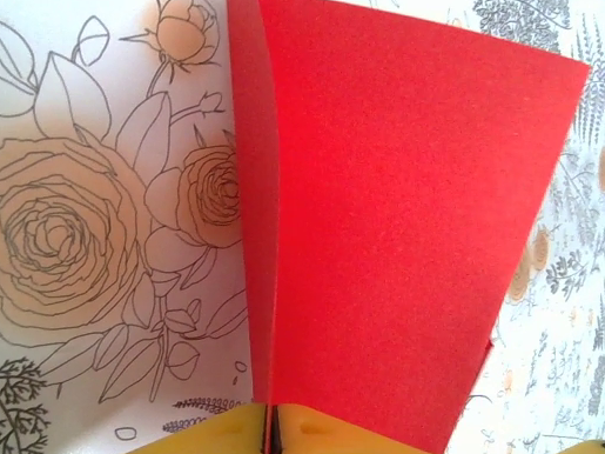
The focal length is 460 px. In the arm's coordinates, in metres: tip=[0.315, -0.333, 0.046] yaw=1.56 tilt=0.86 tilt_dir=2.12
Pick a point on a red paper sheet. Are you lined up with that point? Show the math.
Red paper sheet: pixel (419, 132)
Where the gripper would land if lowered vertically: (191, 391)
Error right in the picture ≈ 0.041 m
Error up in the picture ≈ 0.063 m
Picture right, in the arm's axes = (cos(yaw), sin(yaw)) = (cos(1.56), sin(1.56)) = (0.011, 1.000)
Picture up, in the arm's axes = (-sin(yaw), cos(yaw)) = (-1.000, 0.011)
Move = error right × picture right + error up × picture up = 0.041 × (0.011, 1.000) + 0.063 × (-1.000, 0.011) = (-0.063, 0.042) m
New position = tip + move = (0.315, -0.333) + (-0.063, 0.042) = (0.252, -0.291) m
Length of the move = √((-0.063)² + 0.042²) = 0.076 m
Lined up (within 0.02 m)? 0.076 ≥ 0.02, so no
